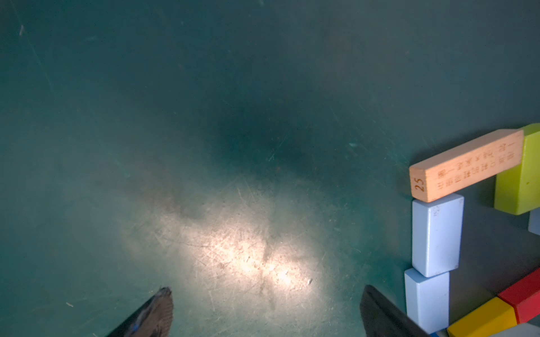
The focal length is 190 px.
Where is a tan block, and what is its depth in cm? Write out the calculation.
Position in the image: (465, 166)
Edges: (460, 145), (476, 182)
Size in the image = √((476 − 460)² + (182 − 145)²) = 40 px
Physical size ≈ 2.7 cm
Depth = focal length × physical size ÷ size in the image = 190 × 2.7 ÷ 40 = 12.8 cm
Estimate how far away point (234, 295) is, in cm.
14.8
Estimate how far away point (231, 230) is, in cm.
13.4
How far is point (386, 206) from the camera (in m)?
0.14
